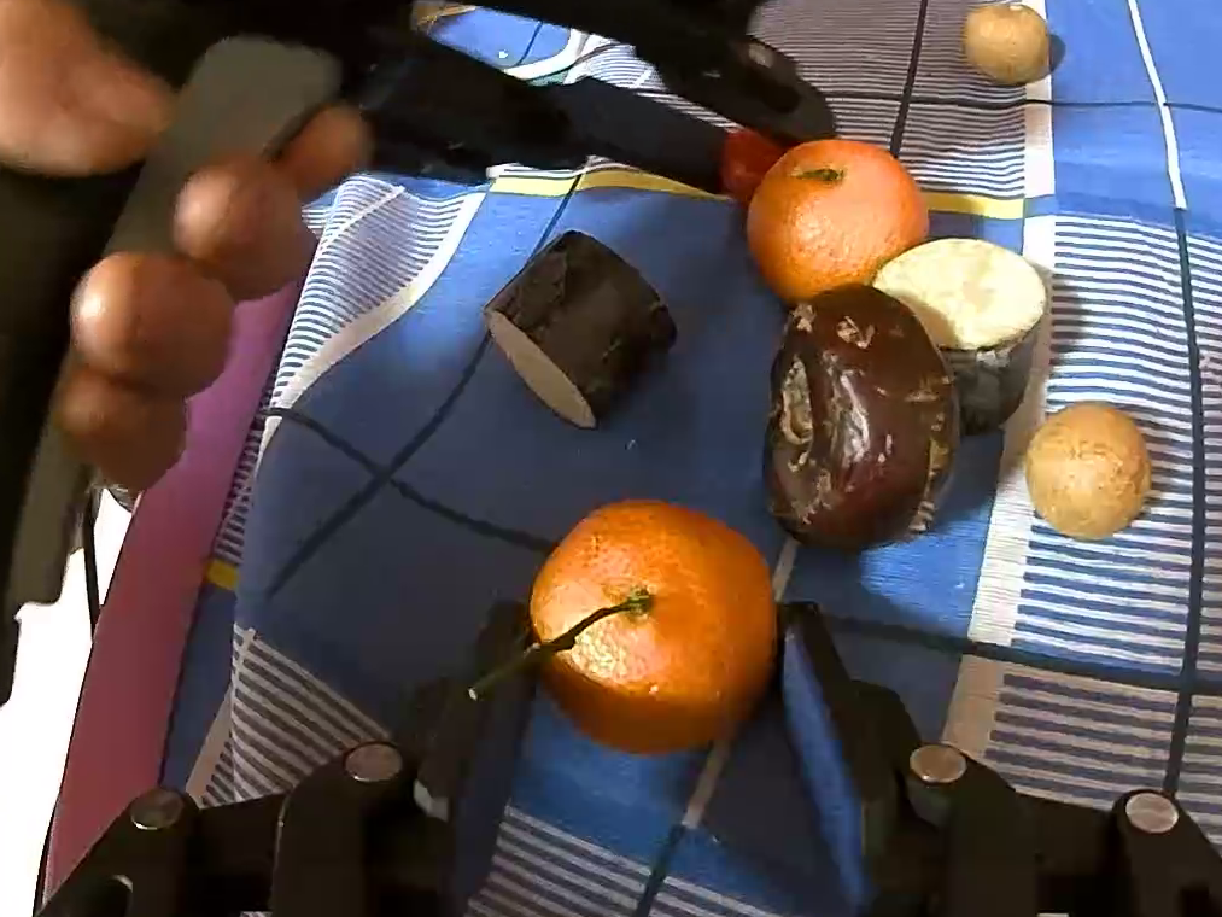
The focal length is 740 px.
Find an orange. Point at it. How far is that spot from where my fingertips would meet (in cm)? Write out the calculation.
Where the fingertips would meet: at (659, 628), depth ≈ 12.9 cm
Orange: at (671, 673), depth ≈ 9.9 cm
Forward = object depth − fingertip depth = 9.9 − 12.9 = -3.0 cm
Right of the fingertips ≈ 0.1 cm
Down from the fingertips ≈ -0.2 cm
Distance = √(forward² + right² + down²) = √((-3.0)² + 0.1² + (-0.2)²) = 3.0 cm
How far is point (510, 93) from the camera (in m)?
0.146
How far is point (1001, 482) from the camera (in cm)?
12.5
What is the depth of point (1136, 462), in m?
0.098
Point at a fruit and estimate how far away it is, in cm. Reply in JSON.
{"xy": [1087, 466], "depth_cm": 10.1}
